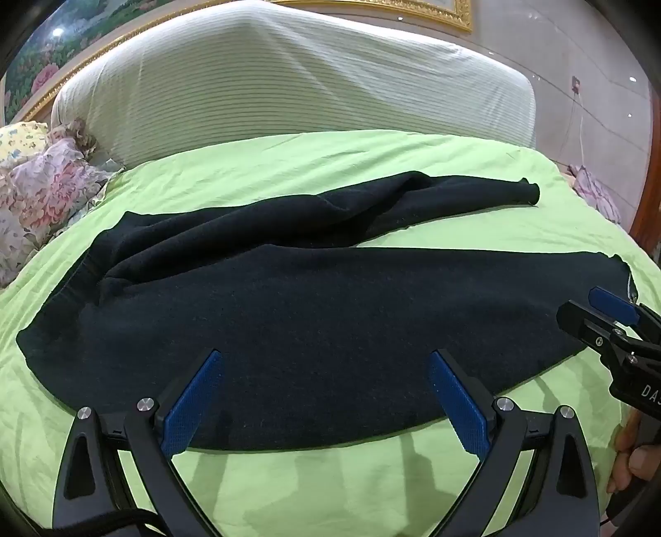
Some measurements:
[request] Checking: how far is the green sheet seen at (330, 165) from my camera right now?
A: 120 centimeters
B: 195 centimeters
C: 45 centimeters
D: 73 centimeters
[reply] C
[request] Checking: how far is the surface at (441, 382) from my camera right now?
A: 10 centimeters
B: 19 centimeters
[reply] A
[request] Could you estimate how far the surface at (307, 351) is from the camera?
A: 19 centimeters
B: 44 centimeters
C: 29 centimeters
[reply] A
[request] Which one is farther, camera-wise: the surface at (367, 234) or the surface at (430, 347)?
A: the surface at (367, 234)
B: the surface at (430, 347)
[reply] A
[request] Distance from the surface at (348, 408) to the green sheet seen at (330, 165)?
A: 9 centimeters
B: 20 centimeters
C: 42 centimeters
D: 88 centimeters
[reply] C
